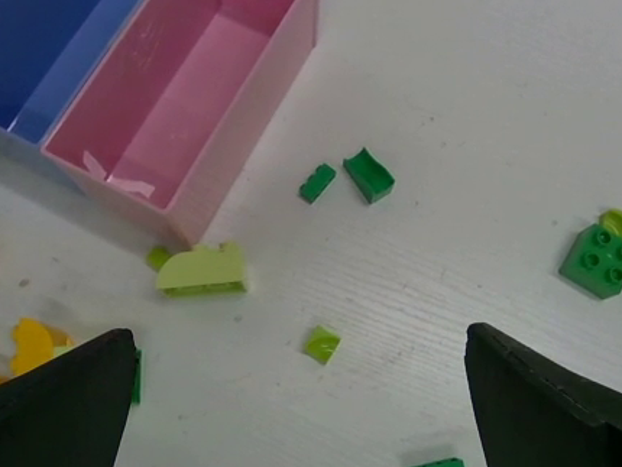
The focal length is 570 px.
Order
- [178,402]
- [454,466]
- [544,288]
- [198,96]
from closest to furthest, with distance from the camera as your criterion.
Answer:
[454,466] → [178,402] → [544,288] → [198,96]

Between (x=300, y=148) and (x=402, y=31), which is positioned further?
(x=402, y=31)

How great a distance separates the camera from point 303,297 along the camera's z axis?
339 mm

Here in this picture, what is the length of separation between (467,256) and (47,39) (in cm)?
29.4

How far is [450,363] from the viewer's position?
1.077 ft

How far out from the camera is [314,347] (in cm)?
32.4

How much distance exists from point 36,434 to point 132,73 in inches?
10.69

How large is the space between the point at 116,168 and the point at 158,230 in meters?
0.06

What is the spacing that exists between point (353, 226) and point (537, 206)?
117 millimetres

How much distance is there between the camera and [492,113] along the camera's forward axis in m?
0.38

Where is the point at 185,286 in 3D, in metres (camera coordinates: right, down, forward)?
(-0.068, 0.029, 0.311)

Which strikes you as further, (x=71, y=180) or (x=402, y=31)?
(x=402, y=31)

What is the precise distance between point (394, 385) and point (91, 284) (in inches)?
7.39

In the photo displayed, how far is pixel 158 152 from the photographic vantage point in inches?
14.22

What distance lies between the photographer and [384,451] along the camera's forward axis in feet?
1.03

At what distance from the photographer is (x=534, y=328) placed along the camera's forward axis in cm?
33.5

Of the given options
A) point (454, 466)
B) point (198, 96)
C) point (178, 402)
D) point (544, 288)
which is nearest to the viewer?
point (454, 466)

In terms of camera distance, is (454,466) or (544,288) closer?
(454,466)

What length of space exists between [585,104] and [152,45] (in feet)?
0.91

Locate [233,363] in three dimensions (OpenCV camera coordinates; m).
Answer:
(-0.045, 0.075, 0.327)

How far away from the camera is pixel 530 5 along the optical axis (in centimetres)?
40.2

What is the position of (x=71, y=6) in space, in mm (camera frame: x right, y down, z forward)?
(-153, -145, 372)

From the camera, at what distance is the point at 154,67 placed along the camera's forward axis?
350 millimetres
